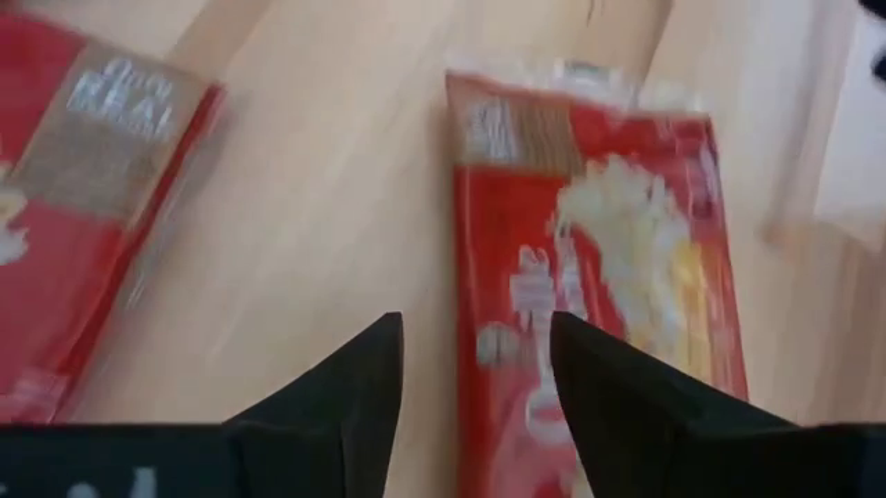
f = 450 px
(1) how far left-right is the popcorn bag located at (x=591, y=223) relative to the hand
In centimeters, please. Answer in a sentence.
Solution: It's 3.5cm right.
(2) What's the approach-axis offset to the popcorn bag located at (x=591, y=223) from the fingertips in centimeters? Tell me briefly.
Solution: 3.3cm from the fingertips.
